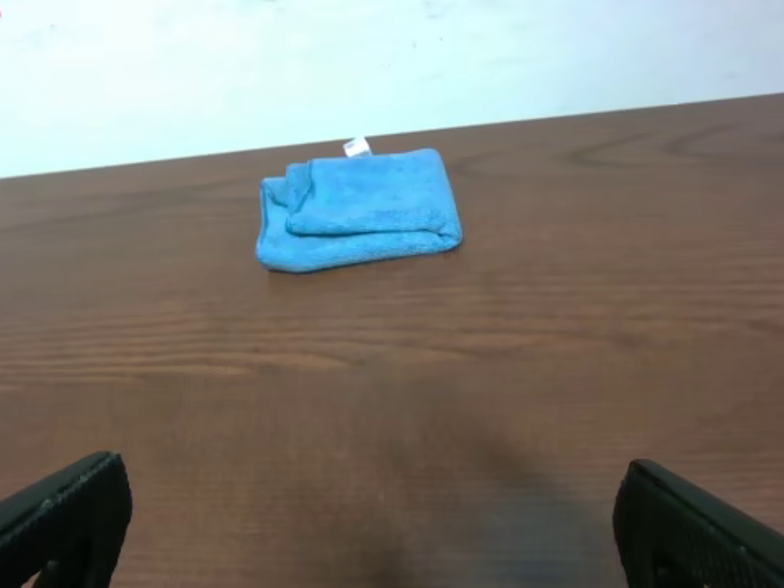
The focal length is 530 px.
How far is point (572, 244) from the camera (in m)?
0.397
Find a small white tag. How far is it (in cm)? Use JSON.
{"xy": [355, 147], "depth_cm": 50.0}
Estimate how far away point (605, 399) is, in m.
0.285
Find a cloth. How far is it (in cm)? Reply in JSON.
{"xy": [355, 209], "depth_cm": 42.1}
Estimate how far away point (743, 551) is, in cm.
6.4
